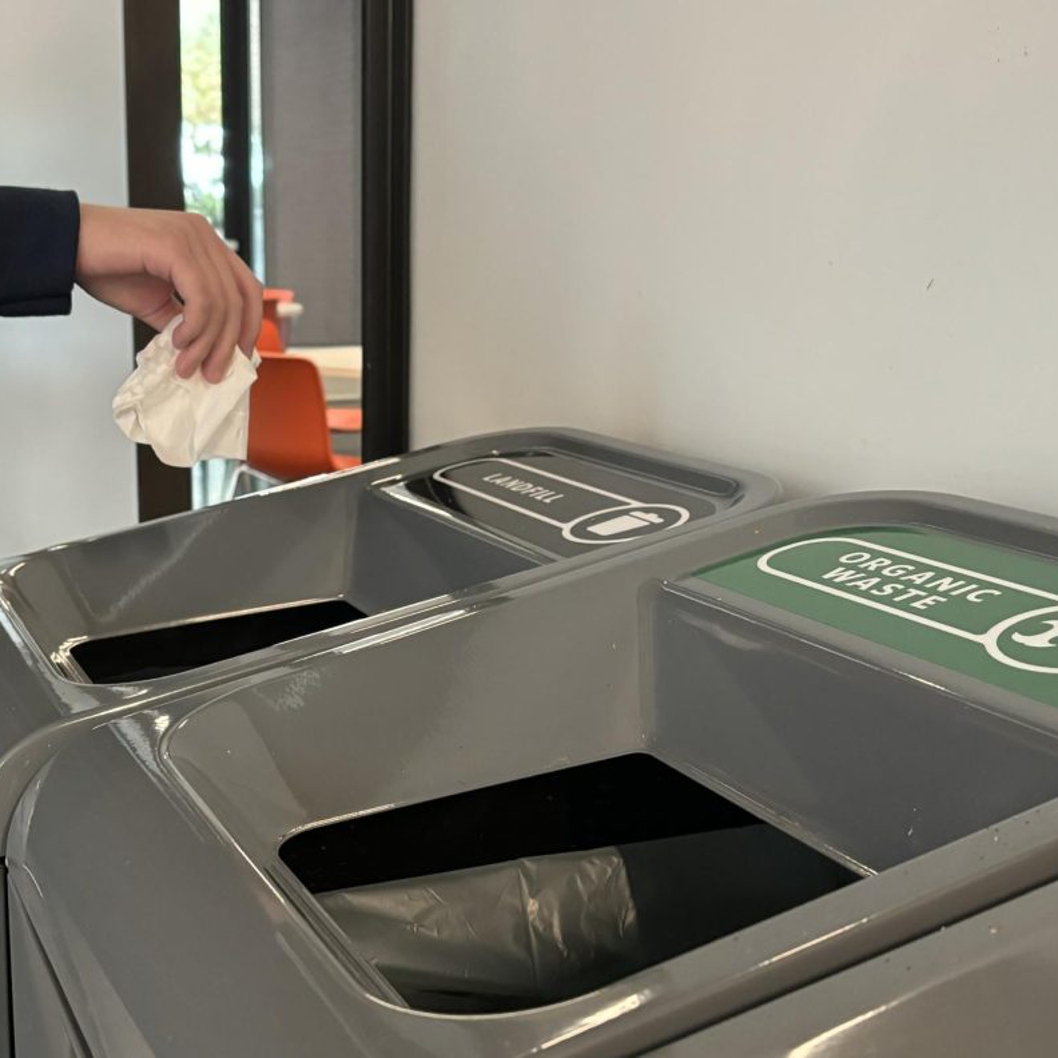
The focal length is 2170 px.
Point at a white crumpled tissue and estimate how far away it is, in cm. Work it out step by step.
Position in the image: (185, 406)
Endpoints: (118, 388), (246, 424)
Size in pixels = sqrt((246 - 118)**2 + (424 - 388)**2) = 133 px
True size ~ 8.3 cm
Distance = focal length * true size / size in pixels = 2170 * 8.3 / 133 = 135.4 cm
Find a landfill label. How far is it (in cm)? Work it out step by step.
Position in the image: (563, 502)
Endpoints: (430, 476), (703, 512)
Size in pixels = sqrt((703 - 430)**2 + (512 - 476)**2) = 275 px
True size ~ 19.4 cm
Distance = focal length * true size / size in pixels = 2170 * 19.4 / 275 = 153.1 cm
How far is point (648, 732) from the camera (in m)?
1.293
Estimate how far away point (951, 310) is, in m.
1.433
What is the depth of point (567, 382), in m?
1.831
